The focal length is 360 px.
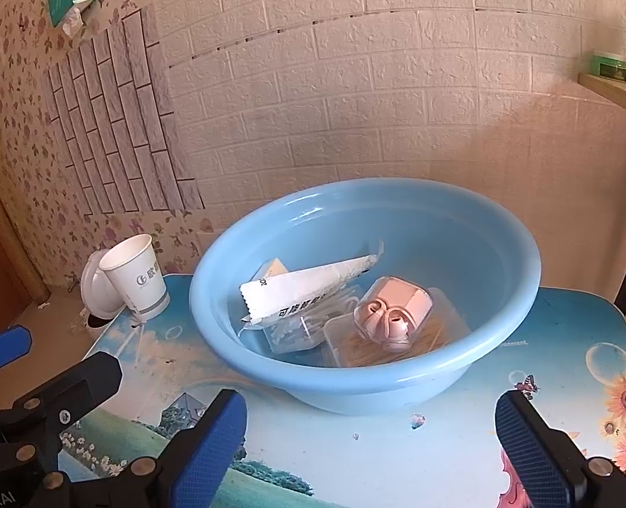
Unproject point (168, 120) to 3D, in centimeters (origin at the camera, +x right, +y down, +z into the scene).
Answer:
(-38.8, -35.4, 84.0)

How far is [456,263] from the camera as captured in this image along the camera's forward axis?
12.14 inches

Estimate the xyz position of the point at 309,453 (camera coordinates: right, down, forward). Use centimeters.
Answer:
(-0.6, 13.8, 22.1)

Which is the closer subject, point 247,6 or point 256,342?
point 256,342

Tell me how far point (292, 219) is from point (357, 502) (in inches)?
10.24

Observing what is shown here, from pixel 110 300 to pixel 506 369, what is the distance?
1.118m

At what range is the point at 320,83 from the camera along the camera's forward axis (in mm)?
667

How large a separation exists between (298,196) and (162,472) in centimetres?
31.3

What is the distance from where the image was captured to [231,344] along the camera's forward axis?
7.52 inches

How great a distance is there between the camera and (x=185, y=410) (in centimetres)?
27.4

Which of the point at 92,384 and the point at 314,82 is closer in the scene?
the point at 92,384

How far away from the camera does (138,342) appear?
369 millimetres

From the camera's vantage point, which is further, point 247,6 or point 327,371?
point 247,6

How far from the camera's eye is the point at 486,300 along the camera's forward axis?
9.78 inches

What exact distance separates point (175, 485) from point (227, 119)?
2.716ft

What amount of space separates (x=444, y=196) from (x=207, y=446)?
0.304 m

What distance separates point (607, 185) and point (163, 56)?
1.048m

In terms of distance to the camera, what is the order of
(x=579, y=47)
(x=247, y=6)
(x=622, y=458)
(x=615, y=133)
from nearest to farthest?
(x=622, y=458)
(x=579, y=47)
(x=615, y=133)
(x=247, y=6)

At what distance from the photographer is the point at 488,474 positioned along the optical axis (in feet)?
0.575

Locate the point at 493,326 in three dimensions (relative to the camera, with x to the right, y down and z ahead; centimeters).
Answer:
(9.1, 3.6, 16.1)

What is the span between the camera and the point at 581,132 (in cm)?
51.0

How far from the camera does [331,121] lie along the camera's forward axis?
0.706 metres

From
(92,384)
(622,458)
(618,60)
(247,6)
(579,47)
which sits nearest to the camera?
(92,384)
